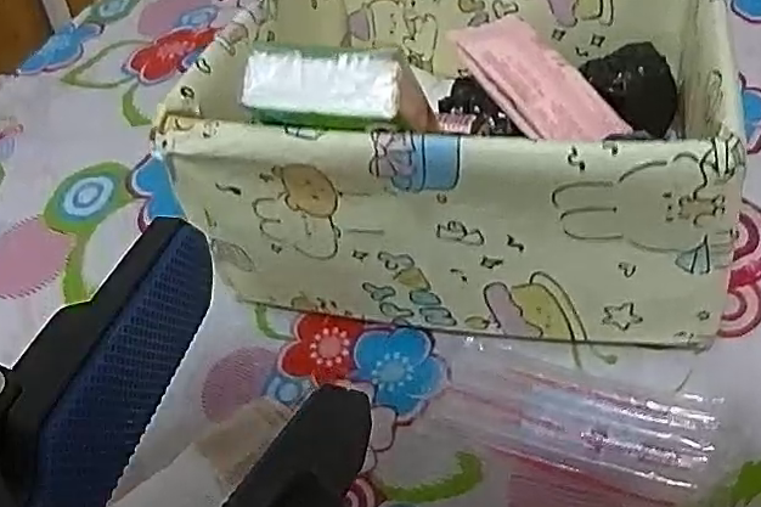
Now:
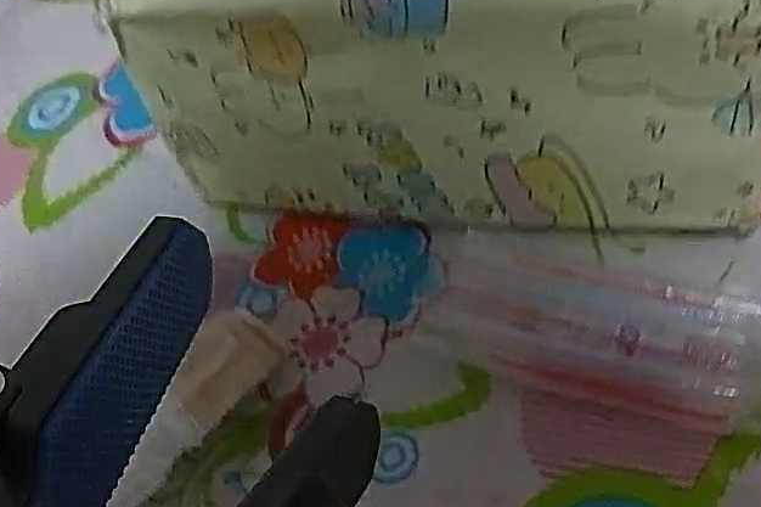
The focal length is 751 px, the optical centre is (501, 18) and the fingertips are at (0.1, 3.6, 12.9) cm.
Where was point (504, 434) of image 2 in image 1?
out of view
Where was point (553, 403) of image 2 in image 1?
[534, 486]
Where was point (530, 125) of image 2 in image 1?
[523, 261]
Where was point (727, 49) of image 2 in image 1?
[688, 212]
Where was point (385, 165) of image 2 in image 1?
[399, 285]
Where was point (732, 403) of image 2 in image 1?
[681, 492]
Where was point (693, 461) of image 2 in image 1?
out of view
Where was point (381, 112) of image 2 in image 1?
[398, 245]
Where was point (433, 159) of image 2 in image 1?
[440, 283]
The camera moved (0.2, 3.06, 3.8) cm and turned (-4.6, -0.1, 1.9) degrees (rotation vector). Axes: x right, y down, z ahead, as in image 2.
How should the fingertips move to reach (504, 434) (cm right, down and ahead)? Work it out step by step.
Match in image 1: out of view, so can't triangulate
Depth ≈ 17.4 cm
Right of the camera ≈ 0.1 cm
Down from the camera ≈ 10.8 cm
Offset = (right, down, depth) - fingertips = (0.1, 10.8, 17.4) - (0.1, 3.6, 12.9) = (0.0, 7.2, 4.5) cm
If I closed now, would that point be between the fingertips? no
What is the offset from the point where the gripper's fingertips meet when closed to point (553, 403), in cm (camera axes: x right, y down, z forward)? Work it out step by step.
Match in image 1: (534, 486)
Lens distortion: too large to triangulate
Depth ≈ 18.0 cm
Right of the camera ≈ 1.4 cm
Down from the camera ≈ 10.2 cm
Offset = (right, down, depth) - fingertips = (1.4, 10.2, 18.0) - (0.1, 3.6, 12.9) = (1.3, 6.6, 5.1) cm
If I closed now, would that point be between the fingertips? no
